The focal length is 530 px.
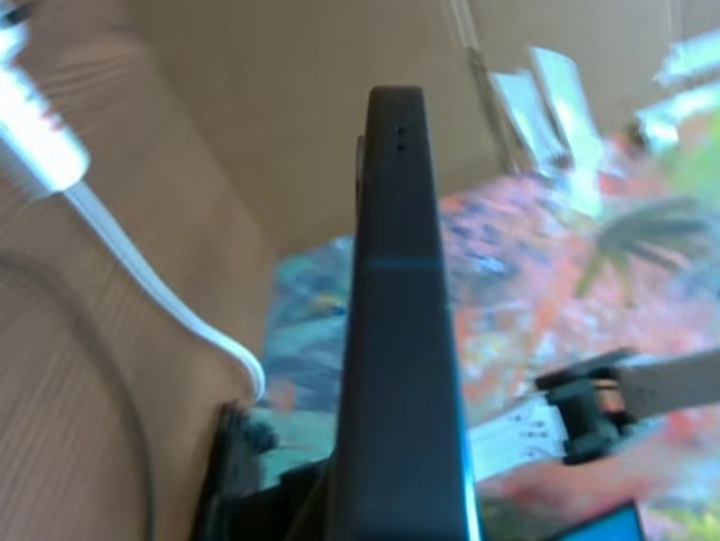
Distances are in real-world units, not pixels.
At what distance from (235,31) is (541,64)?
46.9 centimetres

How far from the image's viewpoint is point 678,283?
1.098 m

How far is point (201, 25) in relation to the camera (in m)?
0.779

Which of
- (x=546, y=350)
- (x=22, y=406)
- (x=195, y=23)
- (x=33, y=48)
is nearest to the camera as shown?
(x=22, y=406)

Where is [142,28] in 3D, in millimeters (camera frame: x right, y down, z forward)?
(-305, -342, 777)

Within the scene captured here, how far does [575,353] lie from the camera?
1.195 meters

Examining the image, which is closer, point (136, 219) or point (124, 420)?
point (124, 420)

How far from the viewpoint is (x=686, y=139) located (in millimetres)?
910

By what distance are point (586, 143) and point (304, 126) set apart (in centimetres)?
48.8

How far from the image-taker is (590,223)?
1003 mm

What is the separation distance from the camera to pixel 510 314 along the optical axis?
3.693 feet

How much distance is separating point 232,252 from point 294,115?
9.54 inches

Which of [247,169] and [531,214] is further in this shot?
[531,214]

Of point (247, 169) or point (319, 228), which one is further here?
point (319, 228)

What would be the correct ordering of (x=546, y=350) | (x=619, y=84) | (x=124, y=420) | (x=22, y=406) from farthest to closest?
1. (x=546, y=350)
2. (x=619, y=84)
3. (x=124, y=420)
4. (x=22, y=406)

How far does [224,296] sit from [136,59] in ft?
1.102

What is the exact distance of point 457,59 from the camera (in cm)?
82.0

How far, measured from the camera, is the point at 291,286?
3.440ft

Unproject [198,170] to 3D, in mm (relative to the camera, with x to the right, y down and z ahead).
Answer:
(-233, -145, 794)

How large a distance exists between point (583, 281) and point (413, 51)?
0.595m

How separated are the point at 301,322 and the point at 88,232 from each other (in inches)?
24.10

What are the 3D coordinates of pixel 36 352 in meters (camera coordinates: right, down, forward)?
(-0.240, 0.061, 0.411)

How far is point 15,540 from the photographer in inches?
13.47
